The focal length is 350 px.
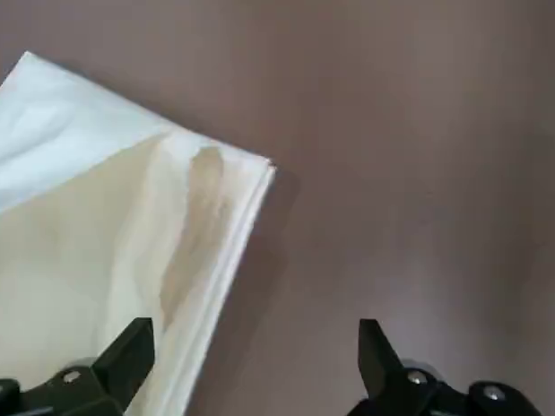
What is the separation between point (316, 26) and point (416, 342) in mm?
299

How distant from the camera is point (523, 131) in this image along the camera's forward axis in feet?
1.19

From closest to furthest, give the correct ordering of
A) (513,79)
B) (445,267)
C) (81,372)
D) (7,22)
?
(81,372) → (7,22) → (445,267) → (513,79)

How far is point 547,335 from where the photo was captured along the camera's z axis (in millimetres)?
344

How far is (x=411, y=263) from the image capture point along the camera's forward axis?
316 millimetres

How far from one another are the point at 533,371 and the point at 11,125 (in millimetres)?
499

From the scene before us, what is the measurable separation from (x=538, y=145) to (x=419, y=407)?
0.39 meters

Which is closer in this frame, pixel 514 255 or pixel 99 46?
pixel 99 46

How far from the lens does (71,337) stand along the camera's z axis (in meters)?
0.24

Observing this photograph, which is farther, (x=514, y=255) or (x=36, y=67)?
(x=514, y=255)

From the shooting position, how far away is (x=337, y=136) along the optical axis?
31.0 cm

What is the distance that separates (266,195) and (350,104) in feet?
0.38

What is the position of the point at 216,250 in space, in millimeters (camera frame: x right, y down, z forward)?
(-47, 33, 268)

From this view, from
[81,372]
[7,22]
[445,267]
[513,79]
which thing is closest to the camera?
[81,372]

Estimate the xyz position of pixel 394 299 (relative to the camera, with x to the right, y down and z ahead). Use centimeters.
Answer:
(10.4, 8.2, 30.8)

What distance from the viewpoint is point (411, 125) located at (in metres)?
0.33

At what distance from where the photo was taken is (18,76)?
25.0cm

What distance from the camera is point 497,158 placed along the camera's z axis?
13.79 inches

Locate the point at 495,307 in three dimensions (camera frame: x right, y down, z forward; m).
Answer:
(0.211, 0.097, 0.333)

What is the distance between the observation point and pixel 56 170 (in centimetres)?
24.7

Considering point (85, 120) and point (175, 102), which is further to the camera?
point (175, 102)

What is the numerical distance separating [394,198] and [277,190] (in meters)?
0.11

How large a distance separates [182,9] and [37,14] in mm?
107
